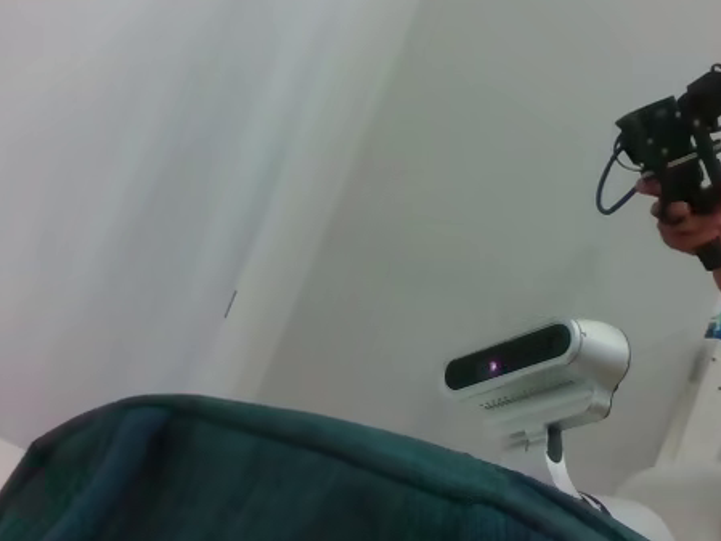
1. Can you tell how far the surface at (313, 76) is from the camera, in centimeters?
128.5 cm.
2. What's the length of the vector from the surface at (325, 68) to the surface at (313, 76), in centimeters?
3.9 cm.
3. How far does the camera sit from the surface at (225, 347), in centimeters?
140.0 cm.
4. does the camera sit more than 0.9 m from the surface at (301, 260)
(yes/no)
Yes.
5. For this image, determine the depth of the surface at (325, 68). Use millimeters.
1317 mm.
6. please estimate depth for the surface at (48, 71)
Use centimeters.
71.5 cm.
